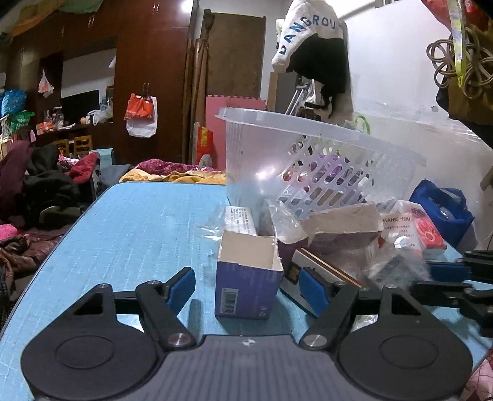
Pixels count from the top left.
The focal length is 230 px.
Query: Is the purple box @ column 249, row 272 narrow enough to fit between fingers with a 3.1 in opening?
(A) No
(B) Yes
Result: B
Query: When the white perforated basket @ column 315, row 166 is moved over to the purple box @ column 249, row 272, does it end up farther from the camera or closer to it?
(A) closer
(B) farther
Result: A
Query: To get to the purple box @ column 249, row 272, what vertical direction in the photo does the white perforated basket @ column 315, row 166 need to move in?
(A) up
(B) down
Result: B
